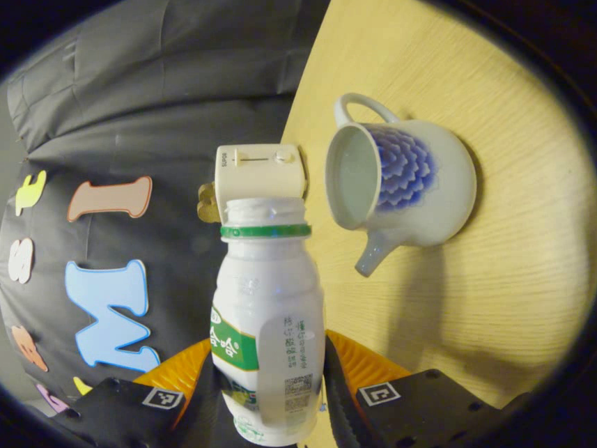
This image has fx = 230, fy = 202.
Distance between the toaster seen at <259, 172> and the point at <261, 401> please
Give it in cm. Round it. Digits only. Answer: 35
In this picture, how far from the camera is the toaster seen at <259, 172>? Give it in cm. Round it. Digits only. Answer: 36
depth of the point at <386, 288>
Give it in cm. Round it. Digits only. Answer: 21
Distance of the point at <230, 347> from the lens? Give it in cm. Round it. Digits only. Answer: 8
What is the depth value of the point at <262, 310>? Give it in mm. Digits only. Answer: 80
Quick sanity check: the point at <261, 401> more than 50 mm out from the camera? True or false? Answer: True
